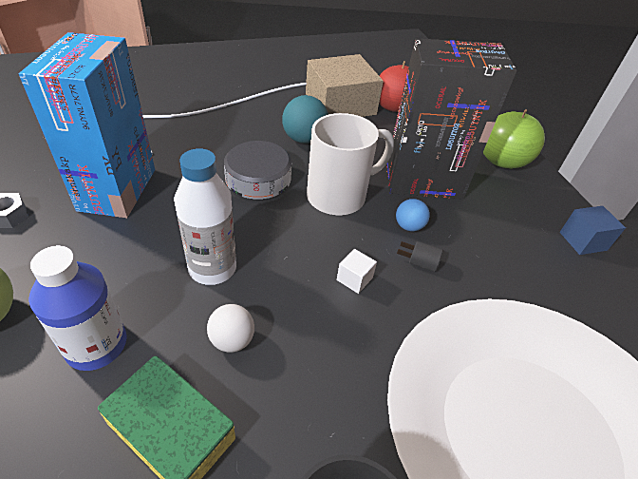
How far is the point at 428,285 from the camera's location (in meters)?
0.488

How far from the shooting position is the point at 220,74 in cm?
77.6

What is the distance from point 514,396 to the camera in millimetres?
406

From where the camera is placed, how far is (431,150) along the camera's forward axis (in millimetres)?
539

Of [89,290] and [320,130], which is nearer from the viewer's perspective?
[89,290]

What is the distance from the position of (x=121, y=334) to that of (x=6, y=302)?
0.111 meters

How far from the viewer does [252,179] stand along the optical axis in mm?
534

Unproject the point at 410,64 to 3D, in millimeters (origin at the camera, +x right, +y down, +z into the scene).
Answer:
(102, -198, 522)

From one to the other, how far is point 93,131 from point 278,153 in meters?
0.221

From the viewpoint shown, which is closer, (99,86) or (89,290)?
(89,290)

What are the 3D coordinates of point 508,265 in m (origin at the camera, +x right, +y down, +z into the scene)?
(0.206, 0.028, 0.518)

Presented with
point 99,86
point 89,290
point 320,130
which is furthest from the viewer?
point 320,130

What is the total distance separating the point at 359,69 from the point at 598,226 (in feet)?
1.259

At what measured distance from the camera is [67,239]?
489 millimetres

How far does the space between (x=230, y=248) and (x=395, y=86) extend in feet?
1.268

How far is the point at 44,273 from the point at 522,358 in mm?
411

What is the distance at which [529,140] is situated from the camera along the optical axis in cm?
59.2

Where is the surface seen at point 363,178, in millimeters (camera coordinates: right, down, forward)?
(49, -70, 524)

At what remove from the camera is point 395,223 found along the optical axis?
550 mm

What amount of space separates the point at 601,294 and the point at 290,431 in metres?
0.357

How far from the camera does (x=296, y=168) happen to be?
609 millimetres

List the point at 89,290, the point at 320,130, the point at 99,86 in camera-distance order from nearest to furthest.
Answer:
1. the point at 89,290
2. the point at 99,86
3. the point at 320,130
